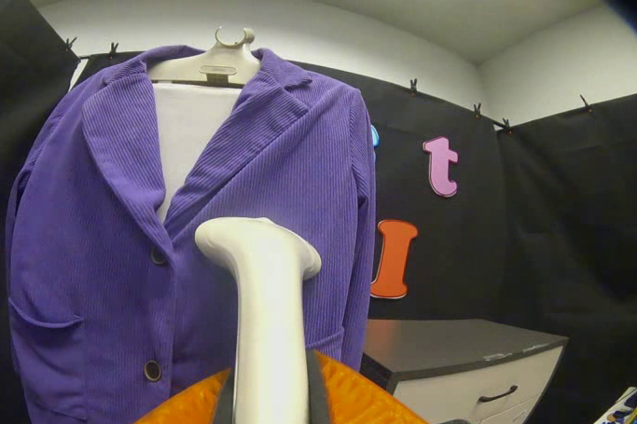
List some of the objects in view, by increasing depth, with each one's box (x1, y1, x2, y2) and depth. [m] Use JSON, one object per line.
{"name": "white clothes hanger", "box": [147, 27, 261, 87], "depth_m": 0.353}
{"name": "orange letter", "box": [370, 220, 419, 299], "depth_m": 1.036}
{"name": "black curtain", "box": [76, 51, 507, 319], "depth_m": 1.058}

